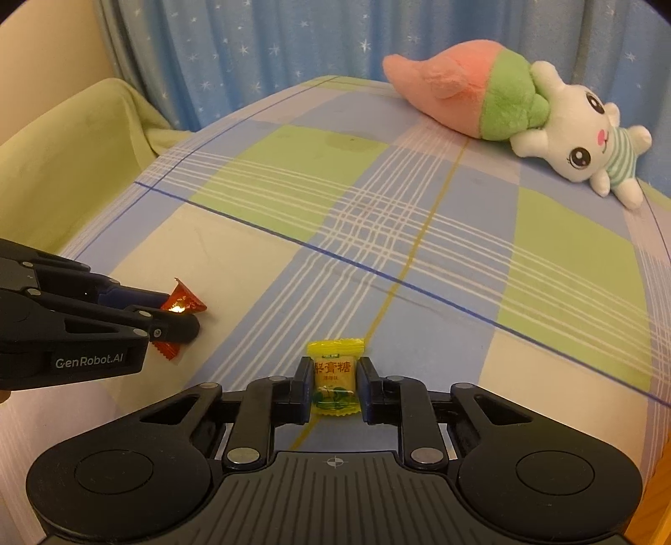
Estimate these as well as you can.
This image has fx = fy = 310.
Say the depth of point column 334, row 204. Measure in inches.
Approx. 10.3 inches.
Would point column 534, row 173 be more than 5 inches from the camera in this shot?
Yes.
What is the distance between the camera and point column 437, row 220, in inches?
Approx. 9.5 inches.
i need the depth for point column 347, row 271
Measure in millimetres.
Approx. 216 millimetres.
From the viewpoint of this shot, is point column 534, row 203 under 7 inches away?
No.
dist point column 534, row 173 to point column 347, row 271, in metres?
Approx. 0.258 metres.
